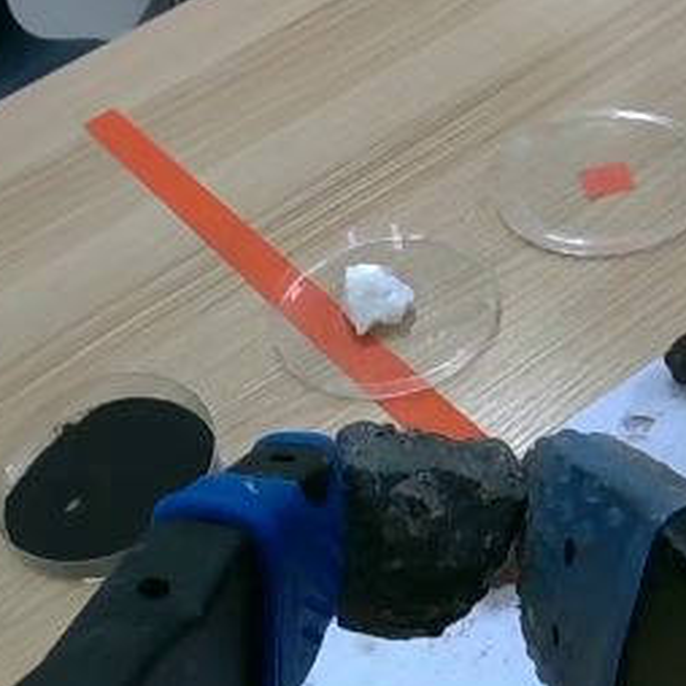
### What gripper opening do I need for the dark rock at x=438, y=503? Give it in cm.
2.3 centimeters

